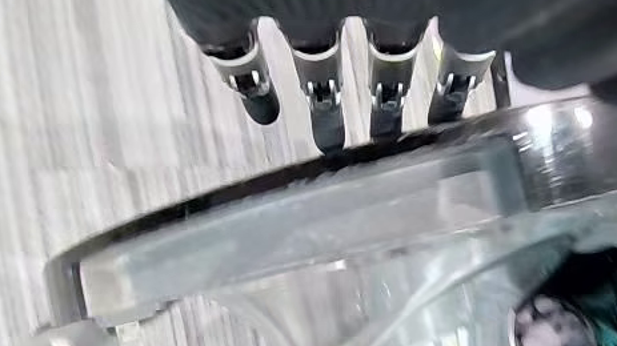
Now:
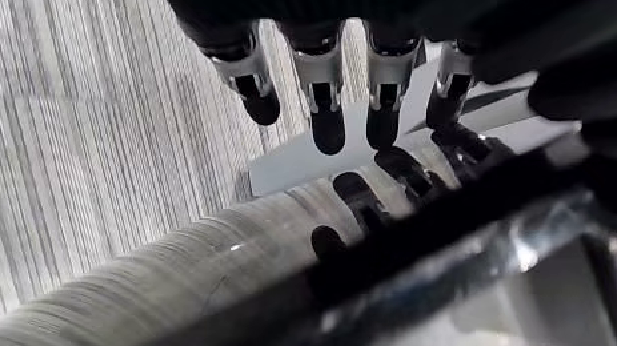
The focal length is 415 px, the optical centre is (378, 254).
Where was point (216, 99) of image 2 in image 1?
hidden
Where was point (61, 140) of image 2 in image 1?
hidden
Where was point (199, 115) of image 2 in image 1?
hidden
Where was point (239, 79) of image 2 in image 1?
on the gripper
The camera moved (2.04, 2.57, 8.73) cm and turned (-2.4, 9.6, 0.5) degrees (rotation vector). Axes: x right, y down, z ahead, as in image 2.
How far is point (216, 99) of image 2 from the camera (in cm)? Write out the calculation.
In image 1: hidden, so can't triangulate
Depth by eye ≈ 60.8 cm
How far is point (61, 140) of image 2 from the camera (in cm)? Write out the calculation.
In image 1: hidden, so can't triangulate
Depth by eye ≈ 47.9 cm
